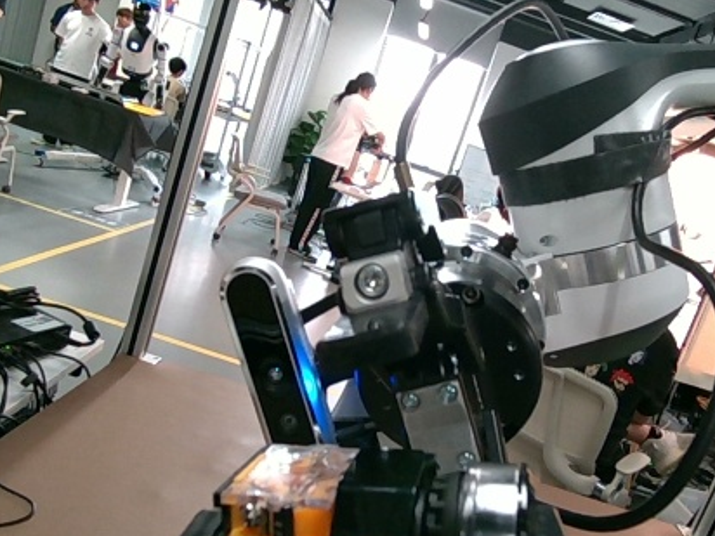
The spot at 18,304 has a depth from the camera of 1221 mm.
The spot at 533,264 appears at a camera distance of 386 mm.
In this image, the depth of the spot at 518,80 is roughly 383 mm.
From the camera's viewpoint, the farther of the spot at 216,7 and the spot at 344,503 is the spot at 216,7.
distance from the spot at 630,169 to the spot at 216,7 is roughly 936 mm
